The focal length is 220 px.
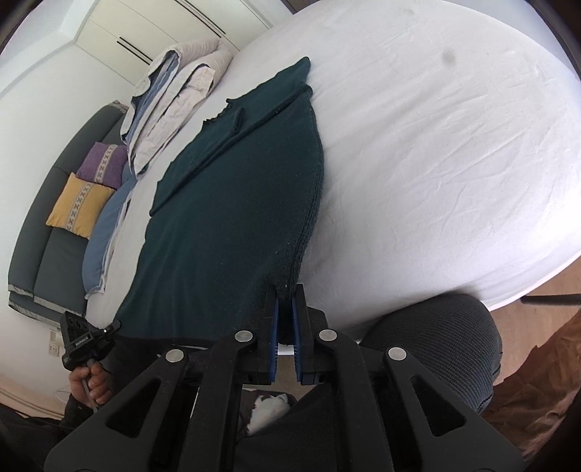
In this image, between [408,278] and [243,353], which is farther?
[408,278]

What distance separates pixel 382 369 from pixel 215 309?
0.192m

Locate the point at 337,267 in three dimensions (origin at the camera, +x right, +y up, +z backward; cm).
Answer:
(4.0, -2.5, -16.6)

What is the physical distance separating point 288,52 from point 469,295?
673 mm

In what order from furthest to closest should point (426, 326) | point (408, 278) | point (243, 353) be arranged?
point (408, 278) → point (426, 326) → point (243, 353)

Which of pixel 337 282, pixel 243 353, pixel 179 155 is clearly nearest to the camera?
pixel 243 353

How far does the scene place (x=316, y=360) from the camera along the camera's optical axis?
0.226 ft

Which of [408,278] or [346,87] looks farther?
[346,87]

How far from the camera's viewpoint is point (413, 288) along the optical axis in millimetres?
129

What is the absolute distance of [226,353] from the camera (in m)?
0.069

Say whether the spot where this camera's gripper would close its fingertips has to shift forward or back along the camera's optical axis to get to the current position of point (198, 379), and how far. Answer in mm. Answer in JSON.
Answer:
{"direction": "back", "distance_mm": 70}

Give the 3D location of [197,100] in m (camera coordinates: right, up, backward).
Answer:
(-0.373, 0.573, -0.795)

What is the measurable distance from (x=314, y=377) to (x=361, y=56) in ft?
1.322

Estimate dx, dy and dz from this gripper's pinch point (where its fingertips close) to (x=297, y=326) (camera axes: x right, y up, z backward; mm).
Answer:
(4, -1, 44)

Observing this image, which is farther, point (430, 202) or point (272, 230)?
point (272, 230)

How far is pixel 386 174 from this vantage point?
164mm

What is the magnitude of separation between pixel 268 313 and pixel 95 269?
1186mm

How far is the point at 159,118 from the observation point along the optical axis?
86.2cm

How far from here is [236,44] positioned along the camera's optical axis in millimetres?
1651

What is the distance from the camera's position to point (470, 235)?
0.359ft

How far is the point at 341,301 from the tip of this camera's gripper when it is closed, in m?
0.050

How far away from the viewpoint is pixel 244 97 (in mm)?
457

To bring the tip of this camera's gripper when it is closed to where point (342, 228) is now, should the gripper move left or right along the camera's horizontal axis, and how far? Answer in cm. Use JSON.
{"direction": "right", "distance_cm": 4.5}

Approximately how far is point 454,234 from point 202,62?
104.6cm

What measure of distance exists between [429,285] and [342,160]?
5.29 inches

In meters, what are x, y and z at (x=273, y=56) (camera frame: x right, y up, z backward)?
(-0.036, 0.564, -0.552)

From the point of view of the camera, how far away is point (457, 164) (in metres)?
0.124
